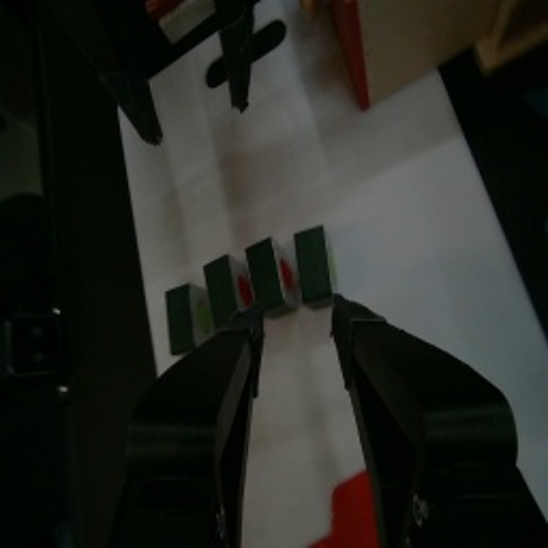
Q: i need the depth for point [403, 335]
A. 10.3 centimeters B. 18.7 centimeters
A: A
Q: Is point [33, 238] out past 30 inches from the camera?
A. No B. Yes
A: A
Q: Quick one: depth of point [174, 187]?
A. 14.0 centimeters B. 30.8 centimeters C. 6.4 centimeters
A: B
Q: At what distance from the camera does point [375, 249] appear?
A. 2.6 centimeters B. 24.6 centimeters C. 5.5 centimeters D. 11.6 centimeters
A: B
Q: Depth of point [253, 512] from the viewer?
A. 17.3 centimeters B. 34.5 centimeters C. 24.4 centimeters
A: C
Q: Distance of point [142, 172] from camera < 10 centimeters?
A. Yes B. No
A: B
